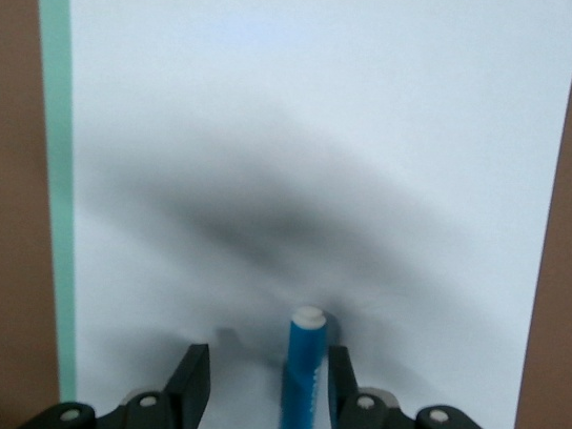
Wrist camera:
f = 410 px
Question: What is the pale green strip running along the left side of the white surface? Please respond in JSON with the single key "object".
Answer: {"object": "tape"}

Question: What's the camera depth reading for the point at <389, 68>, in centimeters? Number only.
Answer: 16.9

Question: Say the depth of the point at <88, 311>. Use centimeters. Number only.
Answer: 18.7

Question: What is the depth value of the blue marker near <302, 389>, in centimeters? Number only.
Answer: 17.9

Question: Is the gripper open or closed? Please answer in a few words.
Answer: The gripper is open.

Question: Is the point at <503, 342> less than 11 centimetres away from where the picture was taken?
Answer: No

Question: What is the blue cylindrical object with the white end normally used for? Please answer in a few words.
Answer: Writing or drawing

